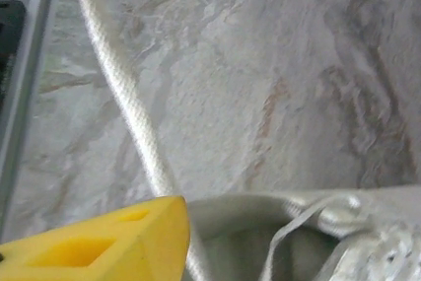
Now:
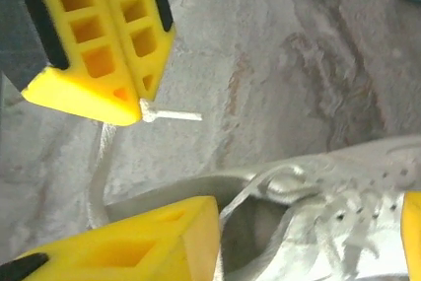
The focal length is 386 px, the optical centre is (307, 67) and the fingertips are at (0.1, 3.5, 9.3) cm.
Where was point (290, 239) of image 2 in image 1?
[342, 272]
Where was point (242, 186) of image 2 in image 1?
[292, 210]
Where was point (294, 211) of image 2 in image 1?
[347, 244]
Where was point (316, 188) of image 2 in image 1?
[369, 224]
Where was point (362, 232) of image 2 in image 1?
[407, 277]
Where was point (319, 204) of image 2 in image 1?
[373, 241]
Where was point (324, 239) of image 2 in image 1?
[378, 278]
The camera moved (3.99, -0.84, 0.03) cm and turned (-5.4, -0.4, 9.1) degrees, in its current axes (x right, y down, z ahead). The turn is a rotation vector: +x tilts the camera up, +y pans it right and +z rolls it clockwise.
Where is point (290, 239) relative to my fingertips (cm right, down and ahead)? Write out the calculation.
Match in image 1: (342, 272)
Lens distortion: small
Without the rotation = (342, 272) rotated by (5.4, 0.4, -9.1) degrees = (371, 220)
Disparity in x = 371 - 290 = 81 px
Pixels from centre = 371 - 307 = 64 px
Depth = (focal length * move right - pixels from centre * move ahead) / disparity = (386 * 3.99 - 64 * 0.03) / 81 = (1540.14 - 1.92) / 81 = 1538.22 / 81 = 19.0 cm
Right of the camera = (x - centre x) * depth / focal length = (290 - 307) * 19.0 / 386 = -0.8 cm
Down from the camera = (y - centre y) * depth / focal length = (239 - 67) * 19.0 / 386 = 8.5 cm
Offset = (right, down, depth) - fingertips = (-0.8, 8.5, 19.0) - (0.1, 3.5, 9.3) = (-0.9, 5.0, 9.7) cm
Would closing now pinch that exact spot? no
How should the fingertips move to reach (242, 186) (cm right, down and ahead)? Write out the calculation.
Match in image 1: (292, 210)
Lens distortion: small
Without the rotation = (292, 210) rotated by (5.4, 0.4, -9.1) degrees = (314, 170)
Disparity in x = 314 - 242 = 72 px
Pixels from centre = 314 - 307 = 7 px
Depth = (focal length * move right - pixels from centre * move ahead) / disparity = (386 * 3.99 - 7 * 0.03) / 72 = (1540.14 - 0.21) / 72 = 1539.93 / 72 = 21.4 cm
Right of the camera = (x - centre x) * depth / focal length = (242 - 307) * 21.4 / 386 = -3.6 cm
Down from the camera = (y - centre y) * depth / focal length = (186 - 67) * 21.4 / 386 = 6.6 cm
Offset = (right, down, depth) - fingertips = (-3.6, 6.6, 21.4) - (0.1, 3.5, 9.3) = (-3.7, 3.1, 12.1) cm
Would closing now pinch that exact spot? no
